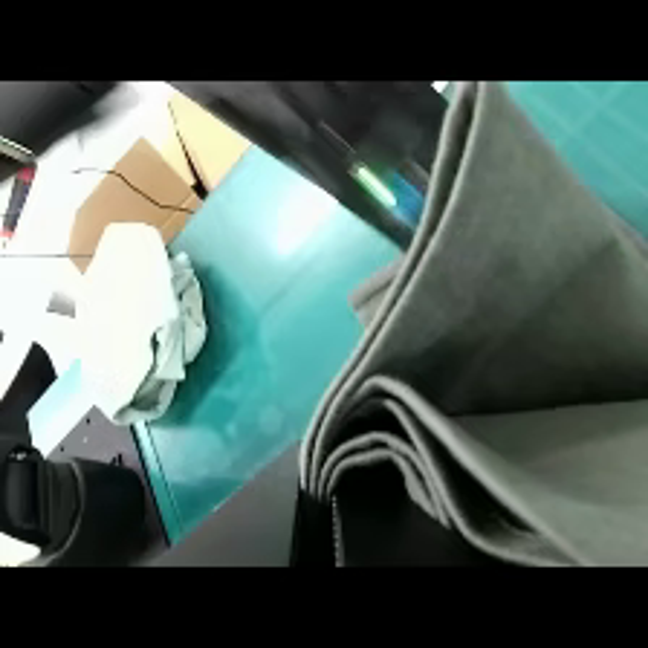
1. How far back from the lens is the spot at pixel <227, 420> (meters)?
It's 0.581 metres away.
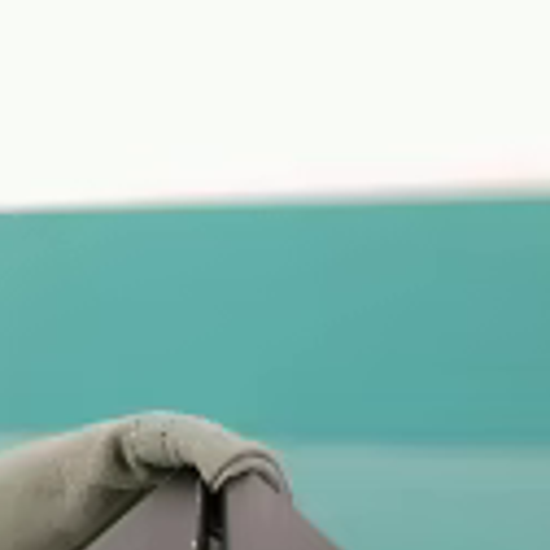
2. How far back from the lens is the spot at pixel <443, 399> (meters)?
It's 0.888 metres away.
